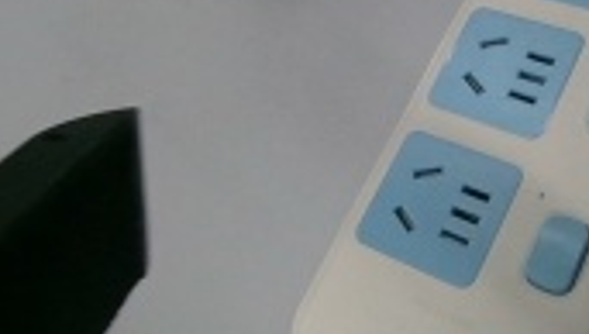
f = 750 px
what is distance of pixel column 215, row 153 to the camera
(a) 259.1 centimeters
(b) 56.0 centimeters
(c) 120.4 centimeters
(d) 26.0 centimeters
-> (d) 26.0 centimeters
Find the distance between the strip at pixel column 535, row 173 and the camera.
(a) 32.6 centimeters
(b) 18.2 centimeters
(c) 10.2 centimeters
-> (b) 18.2 centimeters
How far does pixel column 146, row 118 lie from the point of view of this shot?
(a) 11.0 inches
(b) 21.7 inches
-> (a) 11.0 inches
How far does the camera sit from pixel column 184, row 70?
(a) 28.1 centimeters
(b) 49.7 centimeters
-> (a) 28.1 centimeters
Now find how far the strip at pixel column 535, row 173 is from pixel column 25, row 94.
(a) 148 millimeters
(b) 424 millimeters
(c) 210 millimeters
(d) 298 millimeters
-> (c) 210 millimeters
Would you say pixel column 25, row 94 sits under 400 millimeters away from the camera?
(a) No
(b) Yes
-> (b) Yes
